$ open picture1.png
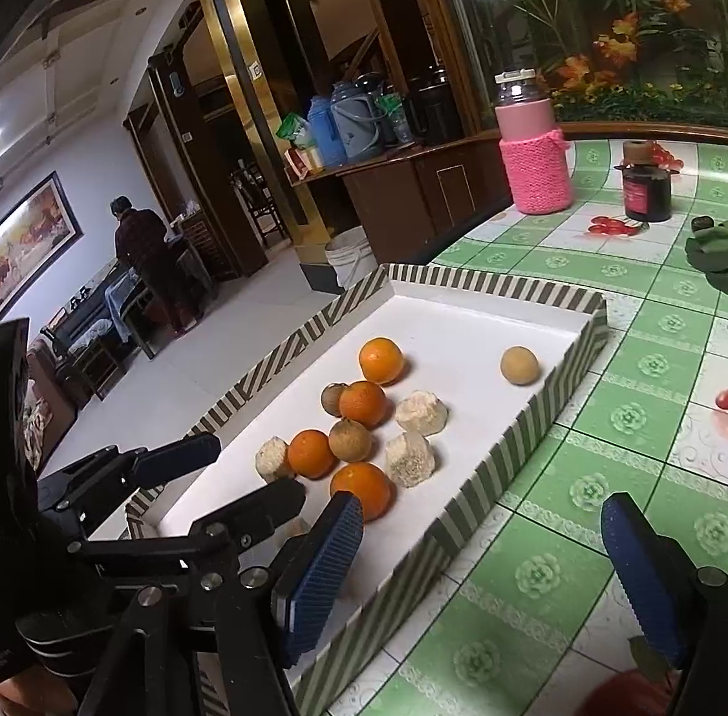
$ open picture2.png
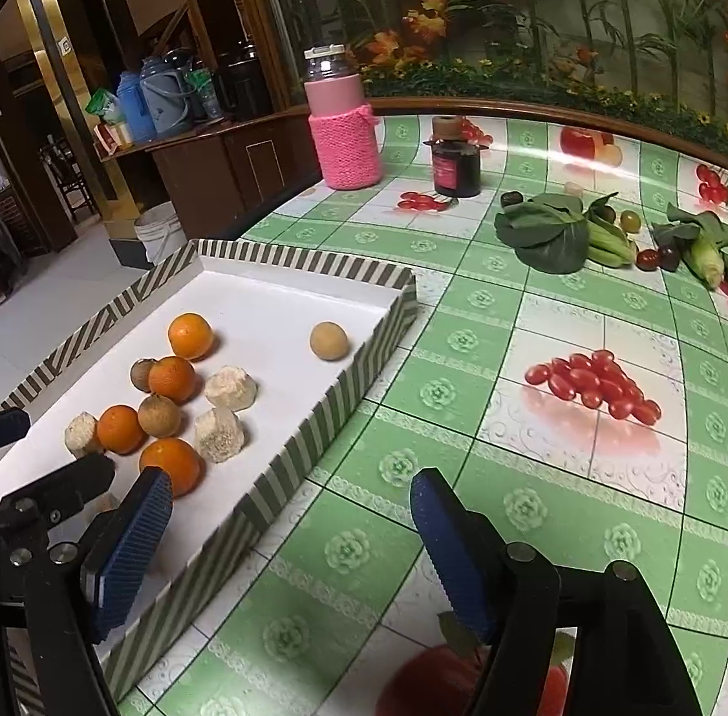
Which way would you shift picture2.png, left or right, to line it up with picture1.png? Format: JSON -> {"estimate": "right"}
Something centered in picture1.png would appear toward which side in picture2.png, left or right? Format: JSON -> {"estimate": "left"}
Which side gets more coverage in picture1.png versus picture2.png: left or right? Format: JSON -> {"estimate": "left"}
